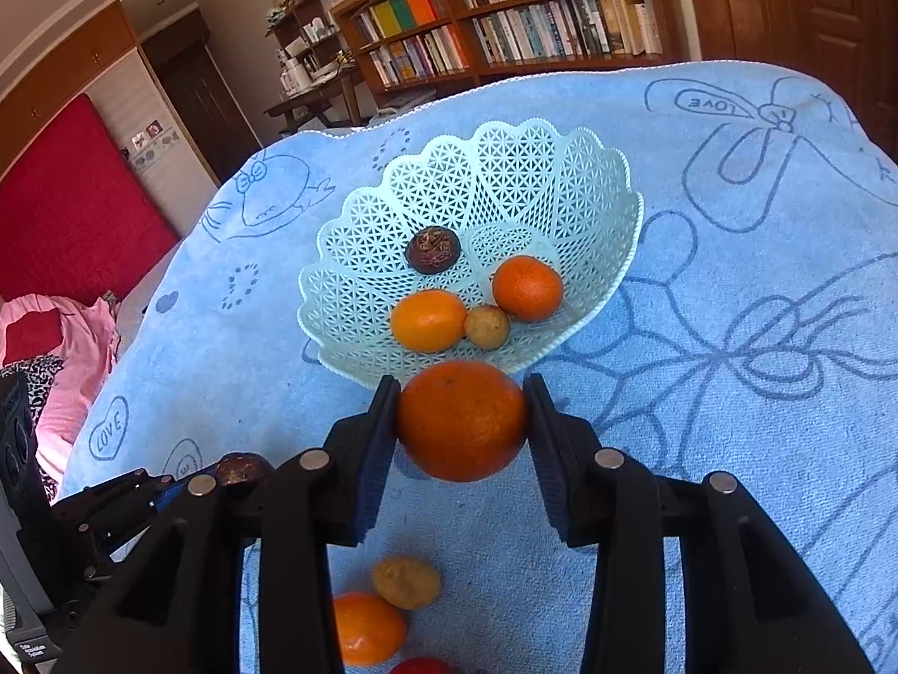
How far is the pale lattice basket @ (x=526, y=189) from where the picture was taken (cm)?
about 28.1 centimetres
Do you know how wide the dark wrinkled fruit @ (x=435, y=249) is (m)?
about 0.038 metres
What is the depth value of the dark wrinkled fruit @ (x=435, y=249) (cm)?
about 26.5 centimetres
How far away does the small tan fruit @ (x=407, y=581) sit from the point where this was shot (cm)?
about 12.6 centimetres
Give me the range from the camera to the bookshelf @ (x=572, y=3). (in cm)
about 100.5 centimetres
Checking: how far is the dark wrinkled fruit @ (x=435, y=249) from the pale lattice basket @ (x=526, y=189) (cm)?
about 8.3 centimetres
